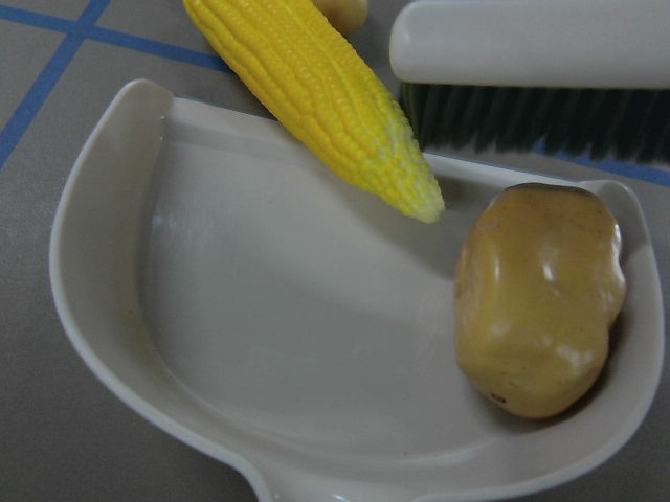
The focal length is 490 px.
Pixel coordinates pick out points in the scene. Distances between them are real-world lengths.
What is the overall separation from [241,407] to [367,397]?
5.1 cm

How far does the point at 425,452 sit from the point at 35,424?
0.149m

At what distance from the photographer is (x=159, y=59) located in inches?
10.34

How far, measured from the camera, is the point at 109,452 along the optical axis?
0.593ft

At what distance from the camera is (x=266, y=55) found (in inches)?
8.43

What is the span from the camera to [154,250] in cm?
21.5

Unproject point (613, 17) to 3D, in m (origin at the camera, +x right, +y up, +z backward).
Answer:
(0.079, 0.067, -0.137)

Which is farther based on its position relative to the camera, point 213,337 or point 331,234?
point 331,234

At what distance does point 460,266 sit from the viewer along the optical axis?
8.08 inches

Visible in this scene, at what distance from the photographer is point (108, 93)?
0.249 m

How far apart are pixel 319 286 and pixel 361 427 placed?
0.203 feet

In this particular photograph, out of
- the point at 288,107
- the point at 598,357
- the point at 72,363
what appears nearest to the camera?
the point at 598,357

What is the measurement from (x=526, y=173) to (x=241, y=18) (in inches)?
6.27

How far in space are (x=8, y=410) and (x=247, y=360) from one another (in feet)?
0.297

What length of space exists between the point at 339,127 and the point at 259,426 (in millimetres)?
124

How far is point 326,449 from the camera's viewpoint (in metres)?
0.188

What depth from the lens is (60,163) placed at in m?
0.230

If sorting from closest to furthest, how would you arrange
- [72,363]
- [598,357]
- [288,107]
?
[598,357] < [72,363] < [288,107]

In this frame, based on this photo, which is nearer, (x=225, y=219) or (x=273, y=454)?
(x=273, y=454)

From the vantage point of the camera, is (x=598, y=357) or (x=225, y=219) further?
(x=225, y=219)

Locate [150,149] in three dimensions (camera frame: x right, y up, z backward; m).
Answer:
(-0.089, 0.051, -0.235)

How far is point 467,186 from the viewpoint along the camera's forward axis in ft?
0.809

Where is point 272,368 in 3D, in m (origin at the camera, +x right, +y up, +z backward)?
(-0.026, -0.047, -0.199)
